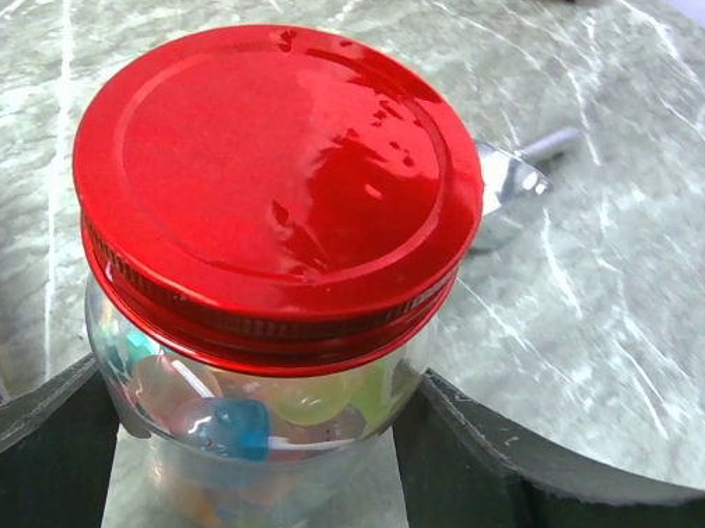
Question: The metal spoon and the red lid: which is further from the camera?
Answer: The metal spoon.

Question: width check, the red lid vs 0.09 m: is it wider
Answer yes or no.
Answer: No.

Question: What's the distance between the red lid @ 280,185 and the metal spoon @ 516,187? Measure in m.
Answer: 0.187 m.

